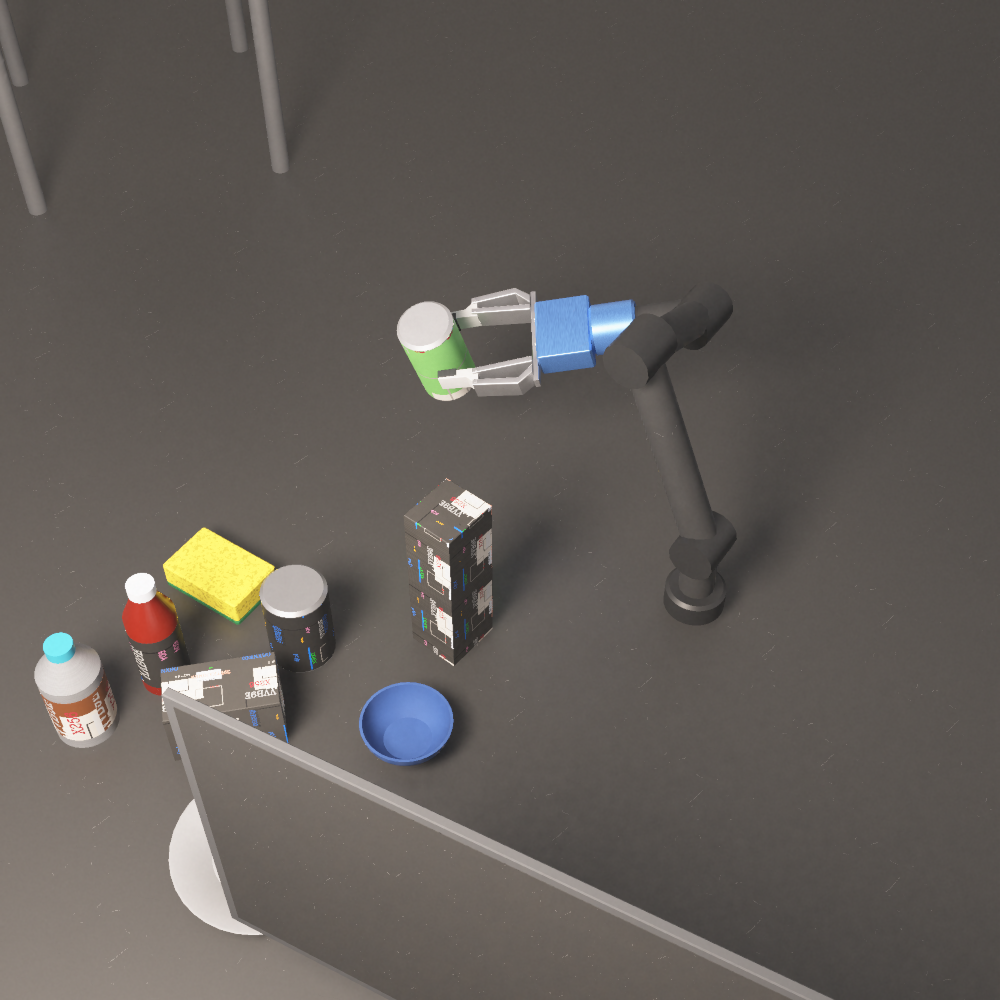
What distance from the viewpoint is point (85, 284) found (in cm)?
204.8

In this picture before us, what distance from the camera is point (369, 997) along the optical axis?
1.336 metres

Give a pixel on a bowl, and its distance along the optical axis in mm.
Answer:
[406, 723], 1537 mm

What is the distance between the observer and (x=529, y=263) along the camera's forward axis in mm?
2080

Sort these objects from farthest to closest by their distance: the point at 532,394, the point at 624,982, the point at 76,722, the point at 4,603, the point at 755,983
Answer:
the point at 532,394
the point at 4,603
the point at 76,722
the point at 624,982
the point at 755,983

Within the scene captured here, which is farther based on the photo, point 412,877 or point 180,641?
point 180,641

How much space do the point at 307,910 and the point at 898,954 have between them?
23.47 inches

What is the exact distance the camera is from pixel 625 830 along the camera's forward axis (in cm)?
145.4

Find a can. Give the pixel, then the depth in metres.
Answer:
(434, 346), 1.569 metres

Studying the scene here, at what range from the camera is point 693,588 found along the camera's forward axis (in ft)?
5.252

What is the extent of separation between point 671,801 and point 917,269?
0.987 m

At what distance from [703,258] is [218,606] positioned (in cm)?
91.7

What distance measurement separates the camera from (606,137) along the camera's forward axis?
2299 millimetres

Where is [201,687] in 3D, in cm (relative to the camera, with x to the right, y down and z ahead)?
(-31.5, 19.8, 148.0)

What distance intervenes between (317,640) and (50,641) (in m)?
0.283

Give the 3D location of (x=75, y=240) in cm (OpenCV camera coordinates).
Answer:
(-64.1, -39.2, 211.7)

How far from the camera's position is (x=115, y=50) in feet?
8.140

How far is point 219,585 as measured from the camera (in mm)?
1625

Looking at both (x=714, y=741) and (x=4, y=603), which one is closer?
(x=714, y=741)
